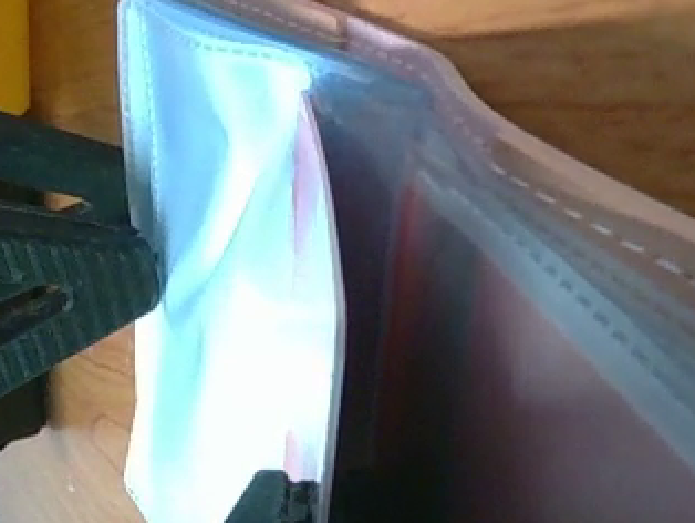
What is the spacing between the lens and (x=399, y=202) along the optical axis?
101 millimetres

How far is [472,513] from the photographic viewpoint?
0.330 feet

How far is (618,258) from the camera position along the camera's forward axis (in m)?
0.08

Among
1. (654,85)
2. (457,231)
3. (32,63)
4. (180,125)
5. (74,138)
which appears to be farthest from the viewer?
(32,63)

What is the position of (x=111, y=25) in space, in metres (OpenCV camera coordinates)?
(-0.052, -0.052, 0.185)

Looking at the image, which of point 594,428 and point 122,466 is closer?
point 594,428

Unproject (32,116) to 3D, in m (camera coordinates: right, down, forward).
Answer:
(-0.097, -0.044, 0.260)

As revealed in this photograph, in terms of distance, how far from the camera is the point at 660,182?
0.07m

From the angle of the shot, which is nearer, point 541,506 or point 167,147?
point 541,506

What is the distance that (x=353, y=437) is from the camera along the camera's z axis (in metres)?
0.12

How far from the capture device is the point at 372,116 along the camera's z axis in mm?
101

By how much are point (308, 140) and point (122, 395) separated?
0.13m

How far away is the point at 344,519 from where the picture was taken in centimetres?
8.1

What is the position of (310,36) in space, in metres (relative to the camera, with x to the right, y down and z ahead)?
(-0.005, -0.030, 0.113)

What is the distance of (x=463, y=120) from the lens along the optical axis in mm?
90

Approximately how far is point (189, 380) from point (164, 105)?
48 mm

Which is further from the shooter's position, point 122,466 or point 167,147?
point 122,466

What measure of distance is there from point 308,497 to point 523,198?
0.117ft

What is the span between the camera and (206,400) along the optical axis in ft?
0.49

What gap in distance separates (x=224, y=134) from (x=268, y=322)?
0.03 meters

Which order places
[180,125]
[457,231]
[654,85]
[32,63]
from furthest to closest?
[32,63] → [180,125] → [457,231] → [654,85]

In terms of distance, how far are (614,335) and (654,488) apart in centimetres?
1.4

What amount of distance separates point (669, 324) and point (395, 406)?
4.4 cm
